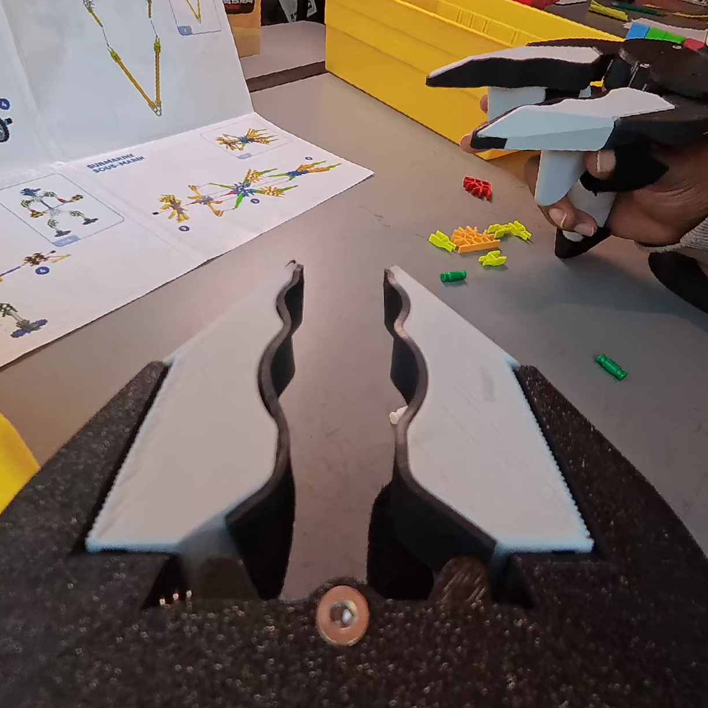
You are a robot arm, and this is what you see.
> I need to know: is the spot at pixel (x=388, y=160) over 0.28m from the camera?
Yes.
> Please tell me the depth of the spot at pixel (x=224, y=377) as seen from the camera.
About 0.092m.
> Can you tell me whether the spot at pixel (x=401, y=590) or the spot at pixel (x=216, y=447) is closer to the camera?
The spot at pixel (x=216, y=447).
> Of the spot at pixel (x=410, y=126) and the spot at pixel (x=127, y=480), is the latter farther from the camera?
No.
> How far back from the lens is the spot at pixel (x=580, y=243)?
About 0.339m.
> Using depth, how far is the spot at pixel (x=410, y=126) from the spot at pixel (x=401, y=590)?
About 0.457m.
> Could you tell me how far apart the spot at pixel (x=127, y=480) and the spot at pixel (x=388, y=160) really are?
About 0.409m.
